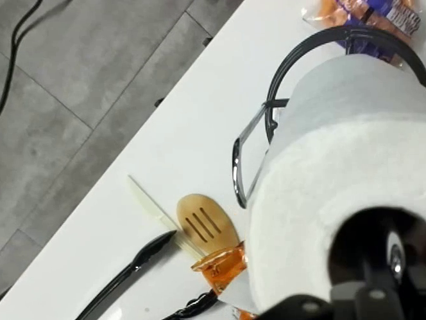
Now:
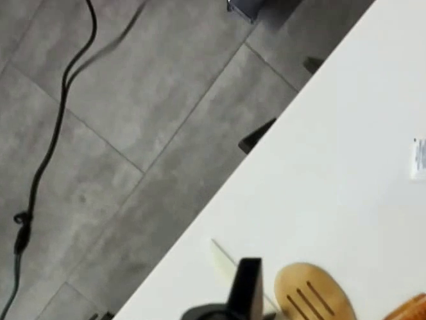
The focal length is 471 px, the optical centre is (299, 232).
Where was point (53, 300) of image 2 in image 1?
[6, 247]
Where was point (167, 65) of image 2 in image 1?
[113, 28]
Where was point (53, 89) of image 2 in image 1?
[3, 46]
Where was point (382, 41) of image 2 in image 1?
[247, 33]
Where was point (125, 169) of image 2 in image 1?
[74, 125]
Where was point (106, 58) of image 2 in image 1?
[55, 19]
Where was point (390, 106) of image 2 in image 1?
[254, 80]
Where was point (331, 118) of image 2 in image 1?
[213, 87]
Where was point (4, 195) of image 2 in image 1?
out of view
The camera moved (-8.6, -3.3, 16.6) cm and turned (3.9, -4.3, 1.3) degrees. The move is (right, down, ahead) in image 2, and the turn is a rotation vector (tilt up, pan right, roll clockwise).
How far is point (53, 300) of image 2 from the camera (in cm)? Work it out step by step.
Same point in image 1: (6, 247)
Lens distortion: small
Corrected for the turn = (6, 247) rotated by (-3.9, 4.3, -1.3) degrees = (52, 284)
Disparity in y = 284 - 300 = -16 px
Pixels from centre = 284 - 232 = 52 px
Depth = (focal length * move down - pixels from centre * move ahead) / disparity = (471 * (-3.3) - 52 * 16.6) / (-16) = (-1554.3 - 863.2) / (-16) = -2417.5 / (-16) = 151.1 cm
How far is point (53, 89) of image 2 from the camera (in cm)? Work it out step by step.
Same point in image 1: (3, 46)
Lens distortion: small
Corrected for the turn = (3, 46) rotated by (-3.9, 4.3, -1.3) degrees = (53, 95)
Disparity in y = 95 - 89 = 6 px, too small to triangulate
Estimated depth: about 128.2 cm
